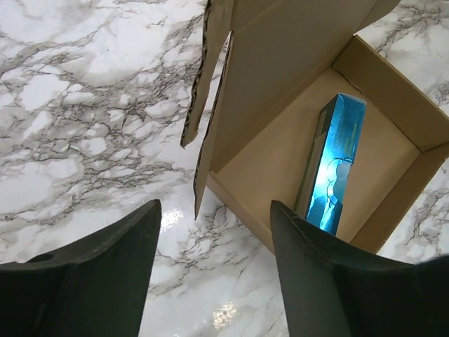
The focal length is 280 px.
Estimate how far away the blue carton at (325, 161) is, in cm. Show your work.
True span ≈ 4.9 cm
Edge pixels: (309, 157), (350, 167)
Apparent span = √((350 - 309)² + (167 - 157)²) = 42 px
Distance from the camera = focal length × true span / apparent span = 280 × 4.9 / 42 = 32.7 cm
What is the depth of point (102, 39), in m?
0.360
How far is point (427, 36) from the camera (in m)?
0.438
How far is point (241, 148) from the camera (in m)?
0.346
